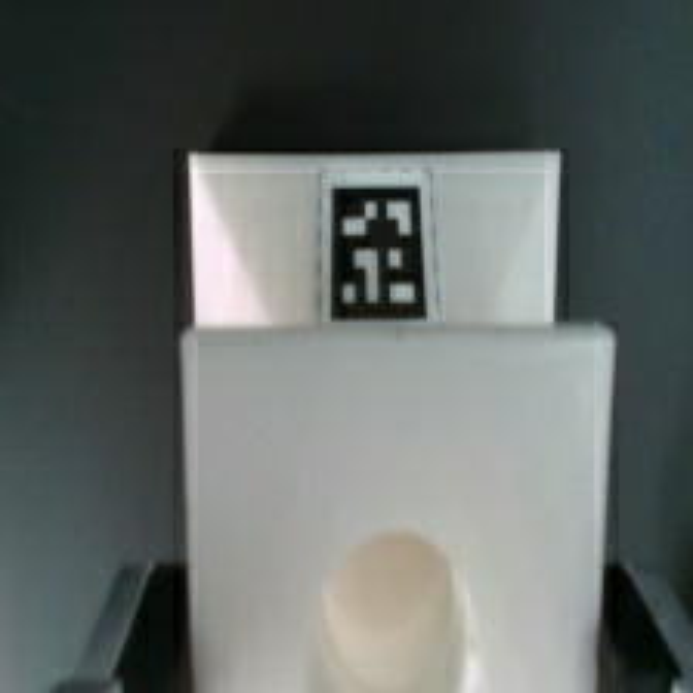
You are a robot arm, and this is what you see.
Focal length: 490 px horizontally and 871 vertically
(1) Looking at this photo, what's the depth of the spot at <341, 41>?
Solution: About 4.9 in.
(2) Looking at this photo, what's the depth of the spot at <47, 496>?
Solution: About 5.2 in.
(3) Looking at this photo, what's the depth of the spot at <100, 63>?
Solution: About 4.9 in.
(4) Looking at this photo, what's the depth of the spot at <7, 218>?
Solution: About 5.0 in.
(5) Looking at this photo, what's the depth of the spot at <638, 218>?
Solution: About 5.1 in.
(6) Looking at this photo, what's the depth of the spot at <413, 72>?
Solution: About 4.9 in.
